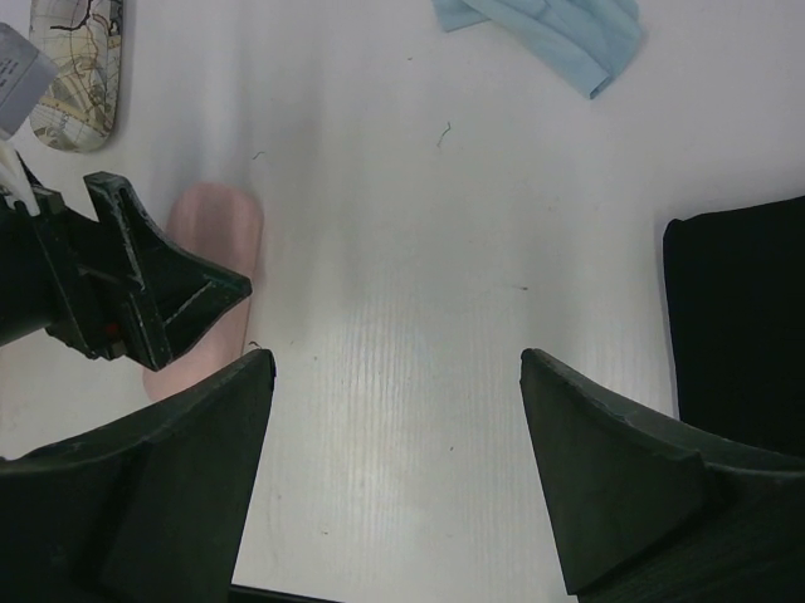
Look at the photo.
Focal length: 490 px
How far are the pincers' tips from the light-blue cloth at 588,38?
24.7 cm
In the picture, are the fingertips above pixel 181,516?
yes
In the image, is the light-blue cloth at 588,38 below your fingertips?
no
